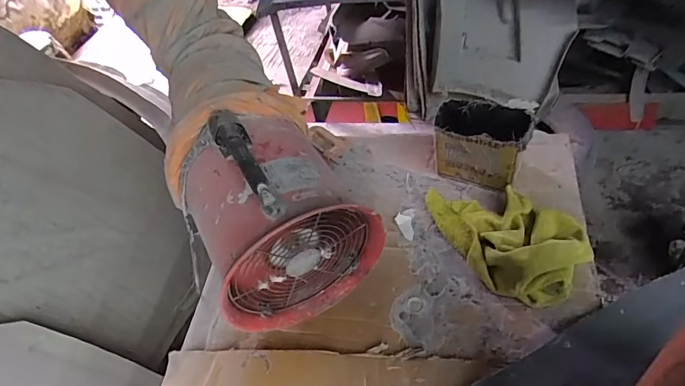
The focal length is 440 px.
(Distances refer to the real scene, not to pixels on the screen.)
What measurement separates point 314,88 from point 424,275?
1.783 meters

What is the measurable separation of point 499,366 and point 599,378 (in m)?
0.141

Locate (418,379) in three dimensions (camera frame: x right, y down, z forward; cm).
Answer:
(12.2, 30.1, 70.9)

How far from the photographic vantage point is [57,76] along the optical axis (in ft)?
5.350

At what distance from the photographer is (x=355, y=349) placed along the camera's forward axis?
2.604ft

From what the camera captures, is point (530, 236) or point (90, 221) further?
point (90, 221)

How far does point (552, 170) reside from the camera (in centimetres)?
91.9

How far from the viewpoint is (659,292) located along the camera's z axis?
2.353 ft

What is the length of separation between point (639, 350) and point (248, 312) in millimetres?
612

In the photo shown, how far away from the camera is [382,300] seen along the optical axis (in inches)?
32.47

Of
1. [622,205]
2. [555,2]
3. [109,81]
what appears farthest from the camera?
[109,81]

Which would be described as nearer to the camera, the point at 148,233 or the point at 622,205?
the point at 148,233

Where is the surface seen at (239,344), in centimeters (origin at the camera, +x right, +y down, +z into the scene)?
(-19.0, 27.9, 80.7)

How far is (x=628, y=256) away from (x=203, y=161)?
1.444 metres

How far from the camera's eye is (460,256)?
846mm

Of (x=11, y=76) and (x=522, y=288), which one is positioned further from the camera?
(x=11, y=76)

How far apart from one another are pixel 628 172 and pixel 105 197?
6.270 ft

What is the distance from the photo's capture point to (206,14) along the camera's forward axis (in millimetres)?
1193

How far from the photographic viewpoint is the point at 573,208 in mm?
853

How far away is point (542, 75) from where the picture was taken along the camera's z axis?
1500mm

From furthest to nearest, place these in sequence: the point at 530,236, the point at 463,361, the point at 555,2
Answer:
the point at 555,2, the point at 530,236, the point at 463,361

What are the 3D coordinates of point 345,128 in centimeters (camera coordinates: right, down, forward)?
(1.6, -31.7, 216.9)

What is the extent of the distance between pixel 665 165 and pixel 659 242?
441mm
